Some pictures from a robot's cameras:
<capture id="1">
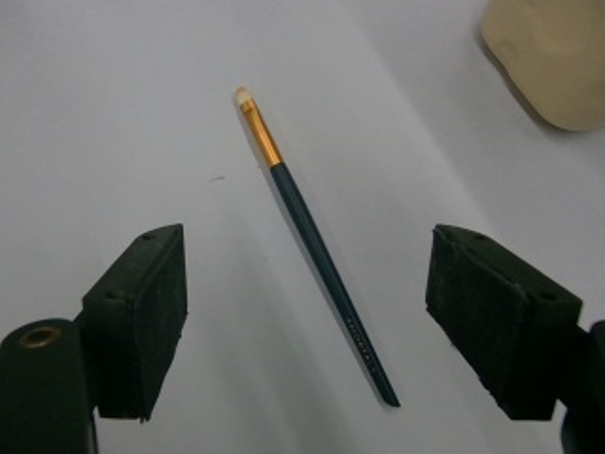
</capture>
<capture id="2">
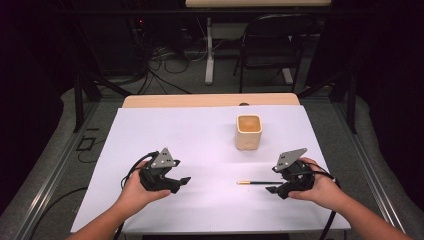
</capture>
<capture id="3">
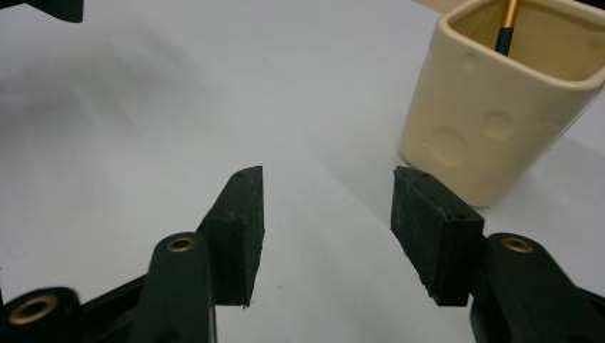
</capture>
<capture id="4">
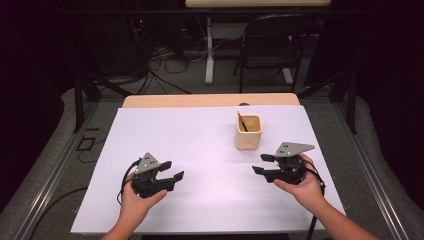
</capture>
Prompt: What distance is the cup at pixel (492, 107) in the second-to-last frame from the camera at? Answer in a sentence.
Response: It's about 15.8 centimeters away.

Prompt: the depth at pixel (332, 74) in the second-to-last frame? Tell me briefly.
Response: 32.1 centimeters.

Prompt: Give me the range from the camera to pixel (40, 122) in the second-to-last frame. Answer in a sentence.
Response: It's 28.9 centimeters away.

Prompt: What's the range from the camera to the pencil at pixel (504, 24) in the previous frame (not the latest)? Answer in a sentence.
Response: That's 18.7 centimeters.

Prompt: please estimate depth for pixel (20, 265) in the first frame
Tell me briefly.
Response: Maybe 15.9 centimeters.

